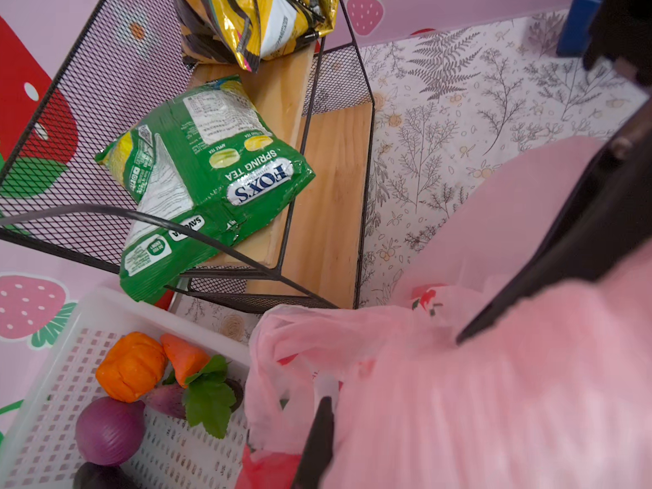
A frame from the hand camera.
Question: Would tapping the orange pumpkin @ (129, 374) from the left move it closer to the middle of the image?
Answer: yes

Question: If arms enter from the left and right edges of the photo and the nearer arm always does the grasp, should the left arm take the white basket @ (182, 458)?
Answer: yes

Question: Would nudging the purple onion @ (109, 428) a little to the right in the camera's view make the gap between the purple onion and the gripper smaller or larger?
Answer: smaller

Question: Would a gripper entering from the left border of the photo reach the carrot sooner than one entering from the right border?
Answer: yes

